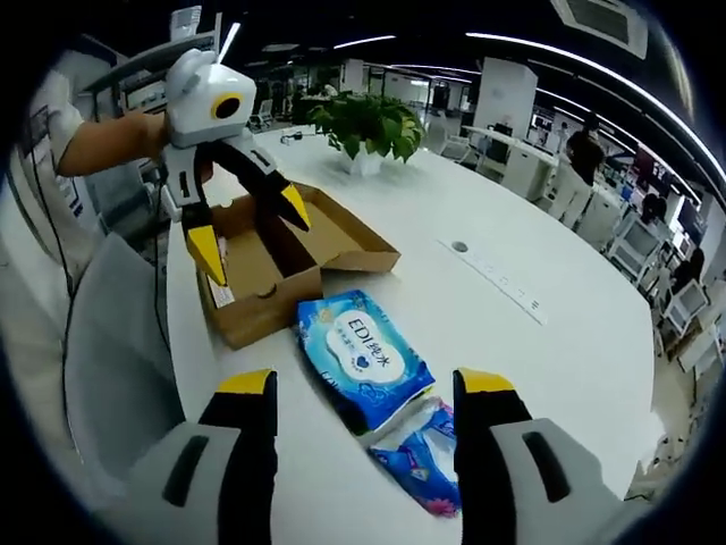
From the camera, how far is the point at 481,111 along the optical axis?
4043 millimetres

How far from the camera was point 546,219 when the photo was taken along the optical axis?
685 mm

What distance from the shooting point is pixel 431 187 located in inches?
29.33

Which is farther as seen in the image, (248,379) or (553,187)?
(553,187)

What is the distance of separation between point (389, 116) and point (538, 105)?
6075 mm

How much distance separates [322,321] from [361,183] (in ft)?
1.789

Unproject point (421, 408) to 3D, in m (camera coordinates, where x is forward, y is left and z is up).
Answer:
(0.222, -0.062, -0.151)

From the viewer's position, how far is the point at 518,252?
0.512 m

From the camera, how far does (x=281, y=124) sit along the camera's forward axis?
4347 mm

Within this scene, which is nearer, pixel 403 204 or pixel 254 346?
pixel 254 346

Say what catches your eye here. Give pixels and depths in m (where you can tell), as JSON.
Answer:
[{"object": "blue wipes pack", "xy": [363, 358], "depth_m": 0.265}, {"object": "grey chair", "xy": [115, 342]}, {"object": "white table", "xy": [545, 363], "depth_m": 0.291}, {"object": "white power strip", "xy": [499, 278], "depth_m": 0.439}, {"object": "brown cardboard shoe box", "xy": [273, 267], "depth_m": 0.422}, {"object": "potted plant", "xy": [369, 126], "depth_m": 0.620}]

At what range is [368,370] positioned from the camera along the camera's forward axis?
0.252 meters

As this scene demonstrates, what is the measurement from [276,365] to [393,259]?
24.5 centimetres

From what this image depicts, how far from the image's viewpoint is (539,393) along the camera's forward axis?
255 millimetres

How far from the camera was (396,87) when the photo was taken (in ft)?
16.199

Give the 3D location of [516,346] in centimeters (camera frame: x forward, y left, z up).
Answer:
(32.1, -25.1, -13.0)

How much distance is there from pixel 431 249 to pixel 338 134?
0.459 metres

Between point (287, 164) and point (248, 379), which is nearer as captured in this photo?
point (248, 379)
